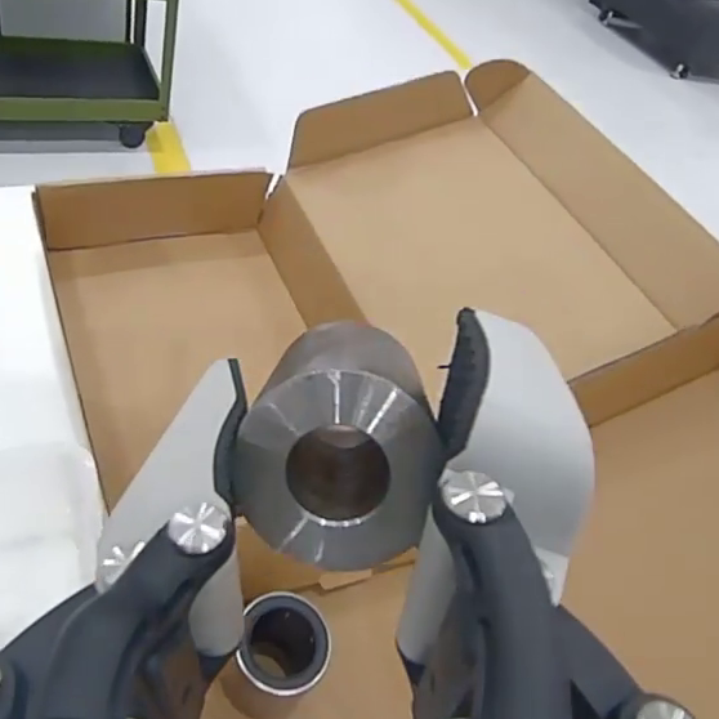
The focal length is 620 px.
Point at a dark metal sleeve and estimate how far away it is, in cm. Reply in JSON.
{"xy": [282, 661], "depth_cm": 32.8}
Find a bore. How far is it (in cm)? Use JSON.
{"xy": [336, 467], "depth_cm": 11.5}
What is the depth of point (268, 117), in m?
1.779
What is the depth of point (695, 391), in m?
0.337
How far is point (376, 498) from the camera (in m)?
0.110
